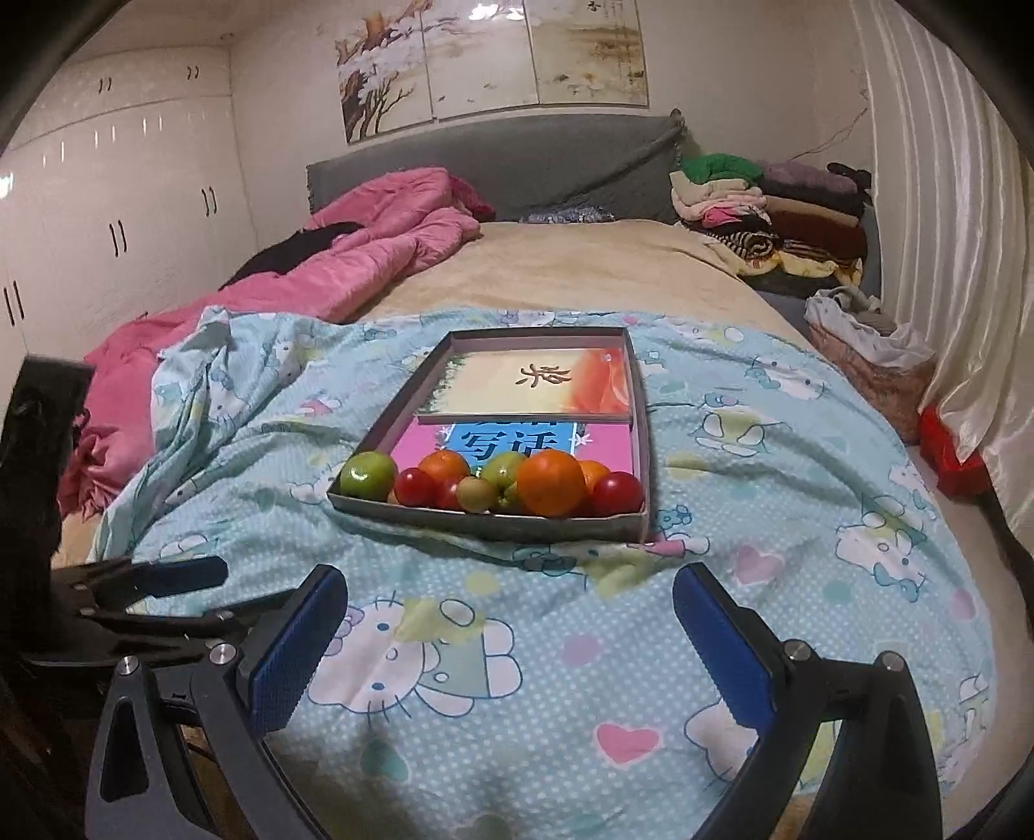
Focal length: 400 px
[request] Would the small red tomato @ 619,491 go between two walls 1.5 centimetres apart?
[reply] no
[request] What is the distance between the green apple @ 368,473 and the blue cartoon-print blanket @ 493,689, measured point to point?
[reply] approx 17.2 centimetres
[request] The blue cartoon-print blanket and the green apple @ 368,473: which of them is farther from the lens?
[reply] I think the green apple.
[request] Which has the larger depth value, the small red tomato @ 619,491 or the pink quilt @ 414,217?
[reply] My answer is the pink quilt.
